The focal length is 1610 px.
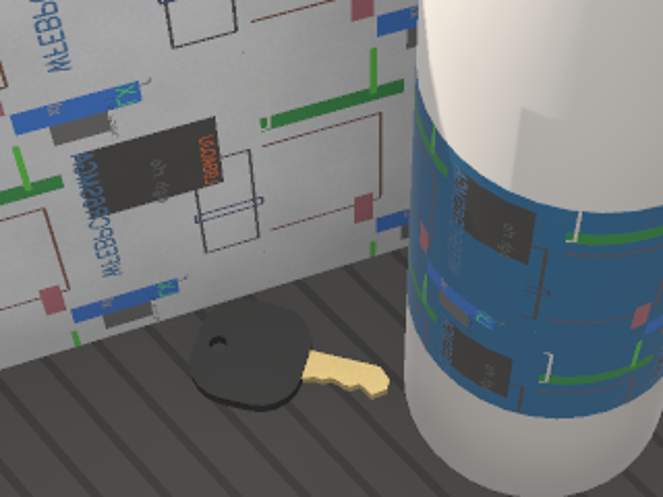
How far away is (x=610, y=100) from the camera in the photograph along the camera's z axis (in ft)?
0.77

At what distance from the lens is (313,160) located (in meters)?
0.34

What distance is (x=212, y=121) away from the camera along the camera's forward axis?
1.057 ft

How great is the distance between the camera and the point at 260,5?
11.72 inches

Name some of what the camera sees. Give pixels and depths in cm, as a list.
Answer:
- key (268, 359): 37.0 cm

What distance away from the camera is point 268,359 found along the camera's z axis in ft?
1.21

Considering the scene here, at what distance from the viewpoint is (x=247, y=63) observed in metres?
0.31

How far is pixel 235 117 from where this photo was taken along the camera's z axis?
1.061 feet

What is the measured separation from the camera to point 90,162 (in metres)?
0.32
